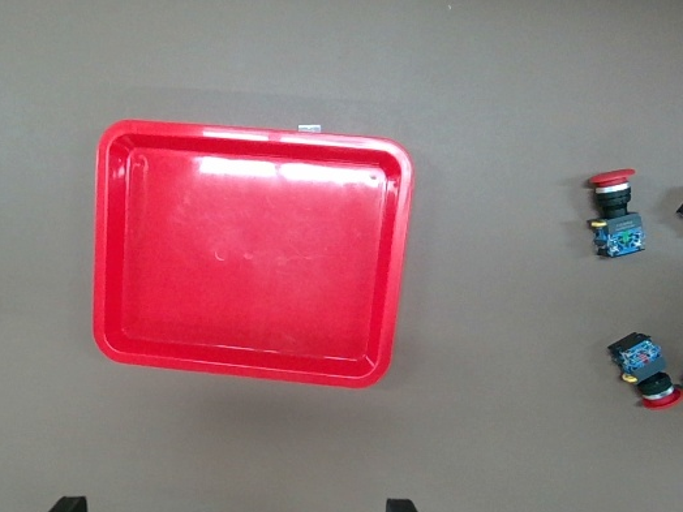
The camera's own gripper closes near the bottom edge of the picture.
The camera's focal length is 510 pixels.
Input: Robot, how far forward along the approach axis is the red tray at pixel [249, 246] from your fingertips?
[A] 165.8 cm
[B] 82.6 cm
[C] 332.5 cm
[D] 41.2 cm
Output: D
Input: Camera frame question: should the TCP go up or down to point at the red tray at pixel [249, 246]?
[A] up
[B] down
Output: A
